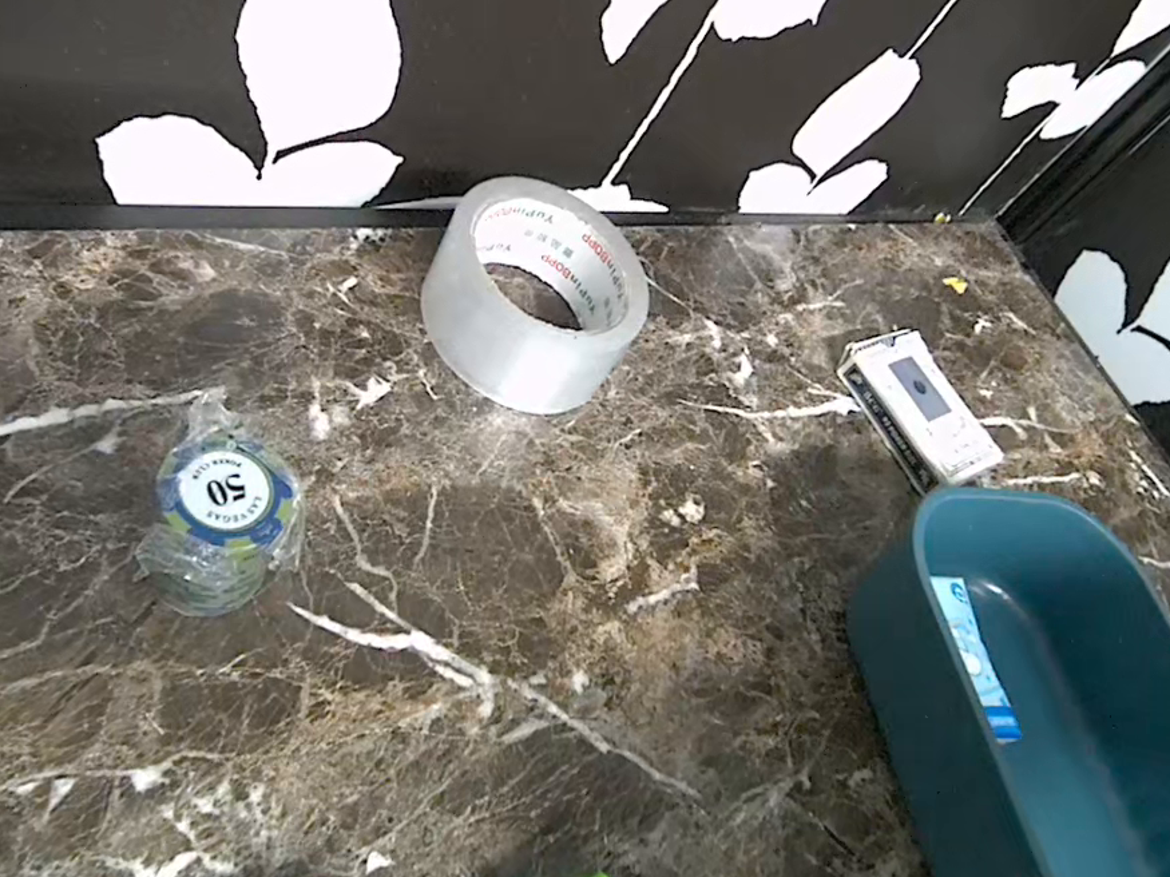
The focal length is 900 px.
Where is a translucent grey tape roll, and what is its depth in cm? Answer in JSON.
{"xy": [535, 364], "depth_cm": 39.8}
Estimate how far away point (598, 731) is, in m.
0.35
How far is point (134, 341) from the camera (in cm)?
34.9
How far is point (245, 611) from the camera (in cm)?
31.3
